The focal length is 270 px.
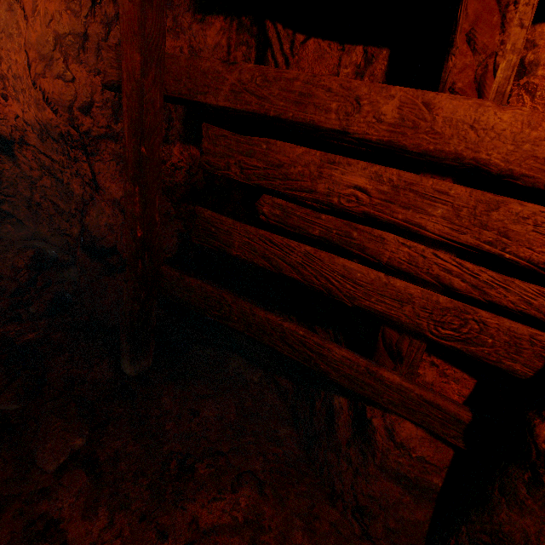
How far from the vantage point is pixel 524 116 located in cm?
100

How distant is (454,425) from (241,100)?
81.3 inches

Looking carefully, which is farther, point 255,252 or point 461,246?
point 255,252

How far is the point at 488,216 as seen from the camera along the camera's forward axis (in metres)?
1.15

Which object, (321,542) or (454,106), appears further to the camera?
(321,542)

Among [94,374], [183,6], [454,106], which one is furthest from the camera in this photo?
[94,374]

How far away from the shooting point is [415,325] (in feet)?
4.62

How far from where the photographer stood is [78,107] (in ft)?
8.00

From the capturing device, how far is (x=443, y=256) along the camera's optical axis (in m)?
1.27

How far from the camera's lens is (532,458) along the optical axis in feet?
3.69

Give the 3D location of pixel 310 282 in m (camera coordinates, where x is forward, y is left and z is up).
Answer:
(1.59, -0.22, -0.06)

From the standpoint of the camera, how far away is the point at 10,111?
10.2ft

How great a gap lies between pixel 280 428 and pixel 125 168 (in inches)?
89.0

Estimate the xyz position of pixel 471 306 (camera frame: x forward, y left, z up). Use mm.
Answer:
(1288, -940, -163)

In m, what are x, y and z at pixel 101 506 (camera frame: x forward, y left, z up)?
(1.58, 0.99, -1.36)

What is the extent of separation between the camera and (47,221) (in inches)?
141

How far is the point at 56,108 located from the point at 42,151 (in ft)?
3.01

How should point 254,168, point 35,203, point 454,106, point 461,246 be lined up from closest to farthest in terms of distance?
1. point 454,106
2. point 461,246
3. point 254,168
4. point 35,203

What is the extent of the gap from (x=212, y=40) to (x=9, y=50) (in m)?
2.55

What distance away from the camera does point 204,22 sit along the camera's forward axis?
177cm

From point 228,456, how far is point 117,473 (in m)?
0.71

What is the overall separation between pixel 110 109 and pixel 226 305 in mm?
2011

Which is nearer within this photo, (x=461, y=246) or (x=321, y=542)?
(x=461, y=246)
